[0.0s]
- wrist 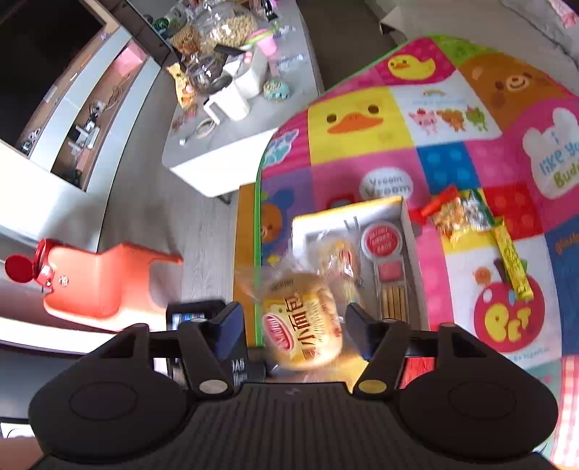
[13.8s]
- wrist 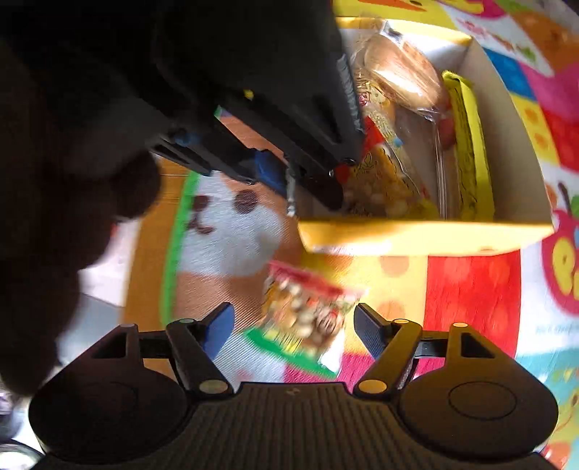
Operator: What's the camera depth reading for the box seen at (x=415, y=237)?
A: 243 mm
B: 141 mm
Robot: B
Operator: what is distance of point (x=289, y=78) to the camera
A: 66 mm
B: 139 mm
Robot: A
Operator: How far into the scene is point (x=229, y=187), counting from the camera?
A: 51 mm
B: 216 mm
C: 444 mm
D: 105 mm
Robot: B
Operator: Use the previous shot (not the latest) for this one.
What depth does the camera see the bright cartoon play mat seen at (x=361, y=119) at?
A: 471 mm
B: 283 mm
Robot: A
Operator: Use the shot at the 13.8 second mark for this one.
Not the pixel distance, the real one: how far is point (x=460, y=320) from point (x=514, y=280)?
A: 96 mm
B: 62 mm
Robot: B
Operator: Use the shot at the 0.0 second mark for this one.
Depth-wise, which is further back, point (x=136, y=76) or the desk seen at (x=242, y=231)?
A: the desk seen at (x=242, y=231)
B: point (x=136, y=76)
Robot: B
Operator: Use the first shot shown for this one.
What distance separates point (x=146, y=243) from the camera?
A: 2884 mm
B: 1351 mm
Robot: B
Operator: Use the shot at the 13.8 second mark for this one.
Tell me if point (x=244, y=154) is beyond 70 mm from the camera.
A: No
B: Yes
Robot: B
